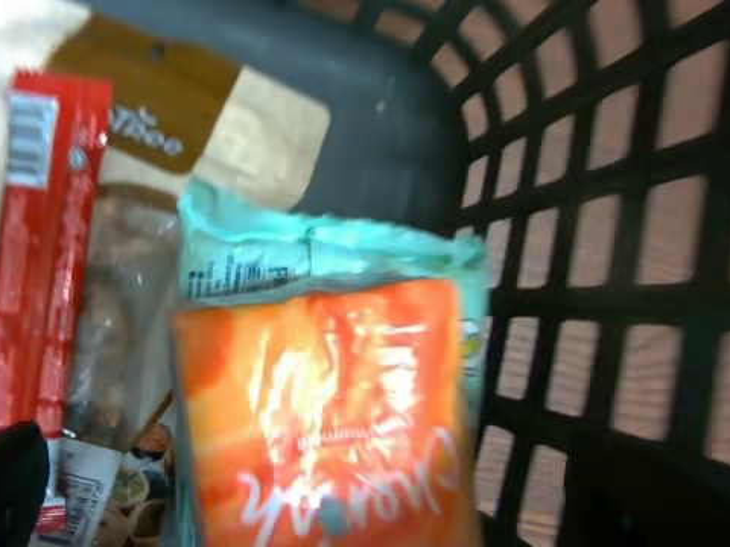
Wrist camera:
Which is farther from the tips of the gripper's fingers, the green packet or the basket at (560, 126)?
the basket
Does the red wrapper appear to the left of the jaws? (yes/no)
yes
To drag the red wrapper across to the green packet, does it go up or down in the image?
down
Would a robot that picked up the red wrapper and carried it to the green packet need to move it farther from the camera or closer to the camera?
closer
